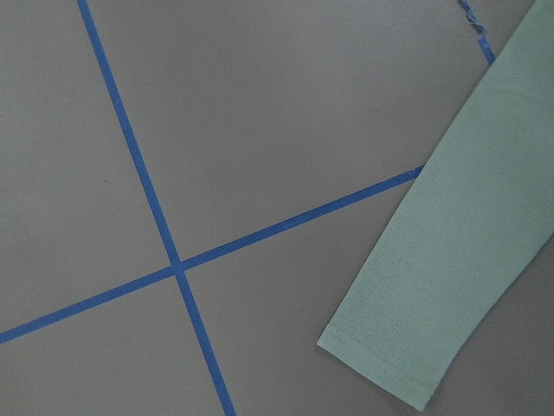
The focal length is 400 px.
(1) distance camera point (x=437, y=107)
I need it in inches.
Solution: Somewhere near 17.2 in.
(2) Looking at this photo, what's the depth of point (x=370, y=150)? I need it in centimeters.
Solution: The camera is 43.0 cm from point (x=370, y=150).
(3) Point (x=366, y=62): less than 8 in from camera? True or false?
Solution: false
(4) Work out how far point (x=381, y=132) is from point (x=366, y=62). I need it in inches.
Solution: I get 3.2 in.
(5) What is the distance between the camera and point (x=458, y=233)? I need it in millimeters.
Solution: It's about 417 mm away.
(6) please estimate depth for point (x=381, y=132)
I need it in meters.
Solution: Estimated at 0.432 m.
